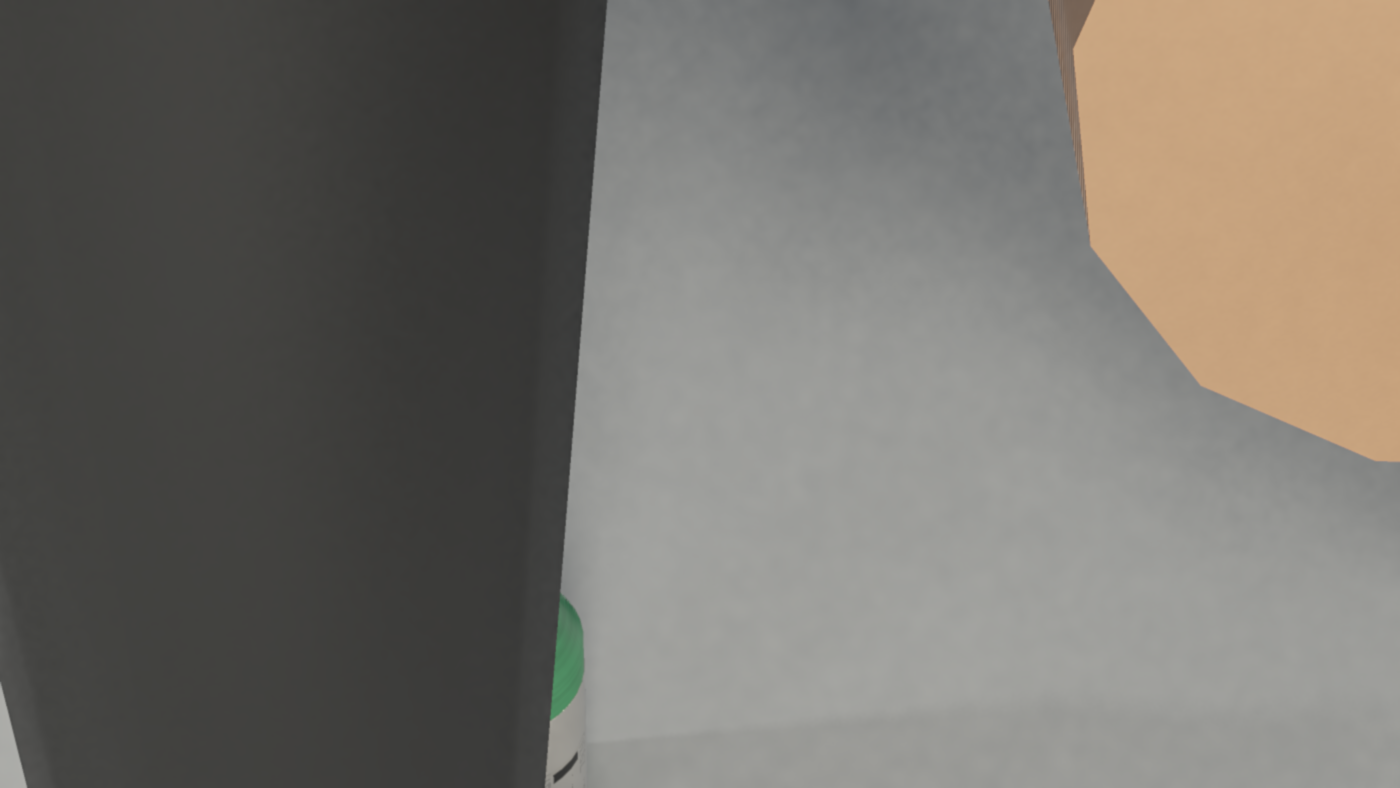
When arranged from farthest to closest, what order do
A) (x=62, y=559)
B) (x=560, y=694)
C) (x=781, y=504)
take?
(x=781, y=504) > (x=560, y=694) > (x=62, y=559)

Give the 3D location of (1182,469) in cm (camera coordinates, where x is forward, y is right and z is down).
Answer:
(73.5, 19.0, 3.0)

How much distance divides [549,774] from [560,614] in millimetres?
55

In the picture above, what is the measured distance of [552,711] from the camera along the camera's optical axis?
1.777 ft

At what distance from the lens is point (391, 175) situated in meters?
0.183

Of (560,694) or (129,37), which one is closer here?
(129,37)

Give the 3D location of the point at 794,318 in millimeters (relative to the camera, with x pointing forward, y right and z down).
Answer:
(795, 40, -32)

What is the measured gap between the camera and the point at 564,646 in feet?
1.766

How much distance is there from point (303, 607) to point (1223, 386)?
0.357 ft

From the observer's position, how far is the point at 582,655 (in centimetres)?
54.9

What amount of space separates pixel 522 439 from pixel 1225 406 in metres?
0.584

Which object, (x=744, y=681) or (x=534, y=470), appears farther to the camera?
(x=744, y=681)

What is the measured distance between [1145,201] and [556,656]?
1.220 feet

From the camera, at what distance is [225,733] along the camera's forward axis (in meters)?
0.237

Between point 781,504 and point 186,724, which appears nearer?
point 186,724

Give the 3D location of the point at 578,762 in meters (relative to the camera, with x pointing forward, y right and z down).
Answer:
(0.574, -0.037, 0.113)

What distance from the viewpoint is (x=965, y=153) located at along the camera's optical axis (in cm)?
88.5

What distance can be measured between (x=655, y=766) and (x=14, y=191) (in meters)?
0.472

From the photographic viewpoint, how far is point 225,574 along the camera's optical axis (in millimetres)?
215

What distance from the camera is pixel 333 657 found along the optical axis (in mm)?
230

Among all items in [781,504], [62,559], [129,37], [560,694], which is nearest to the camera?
[129,37]

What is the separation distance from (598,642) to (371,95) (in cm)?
50.3

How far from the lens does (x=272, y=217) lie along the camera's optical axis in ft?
0.592
